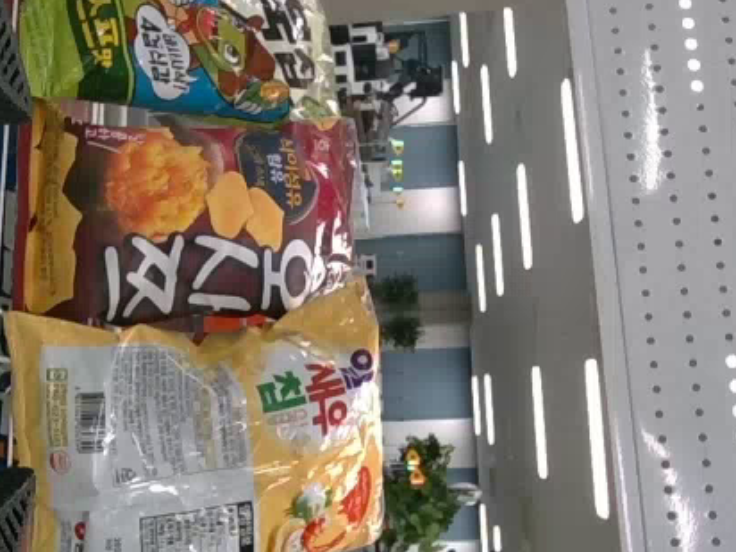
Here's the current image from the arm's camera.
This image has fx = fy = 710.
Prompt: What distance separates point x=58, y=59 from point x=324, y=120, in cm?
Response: 18.8

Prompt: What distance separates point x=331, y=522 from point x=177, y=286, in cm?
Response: 17.5

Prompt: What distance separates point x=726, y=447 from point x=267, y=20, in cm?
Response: 41.8

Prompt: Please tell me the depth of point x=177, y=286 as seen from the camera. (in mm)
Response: 418

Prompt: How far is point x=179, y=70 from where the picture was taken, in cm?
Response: 43.6

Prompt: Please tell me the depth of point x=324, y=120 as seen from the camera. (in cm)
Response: 51.3

